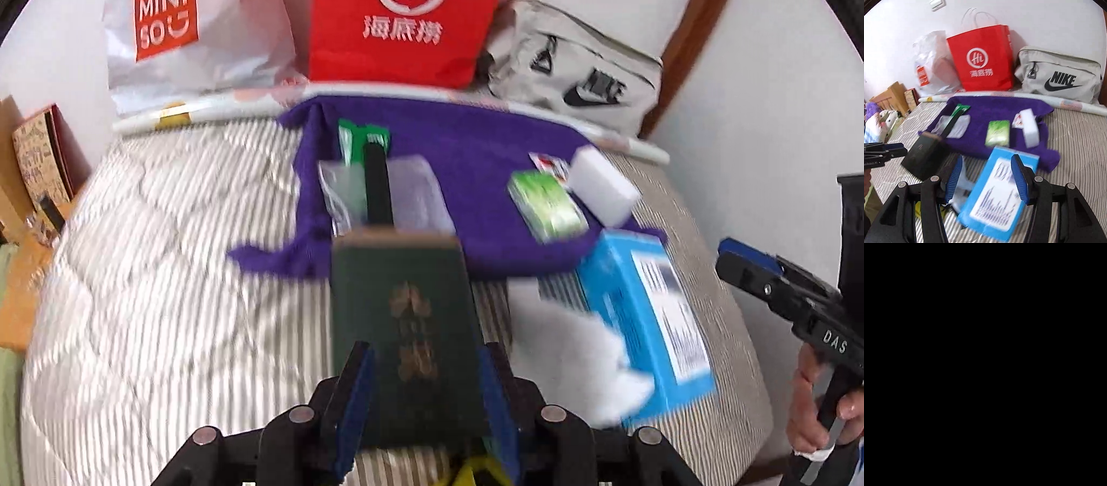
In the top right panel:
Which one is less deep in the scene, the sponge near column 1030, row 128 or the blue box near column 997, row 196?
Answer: The blue box.
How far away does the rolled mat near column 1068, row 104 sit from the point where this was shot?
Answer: 30.4 centimetres.
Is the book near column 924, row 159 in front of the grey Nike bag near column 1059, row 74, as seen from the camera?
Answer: Yes.
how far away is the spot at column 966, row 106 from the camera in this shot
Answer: 42.9 centimetres.
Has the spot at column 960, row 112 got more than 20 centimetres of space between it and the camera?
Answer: Yes.
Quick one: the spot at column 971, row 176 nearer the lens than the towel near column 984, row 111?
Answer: Yes.
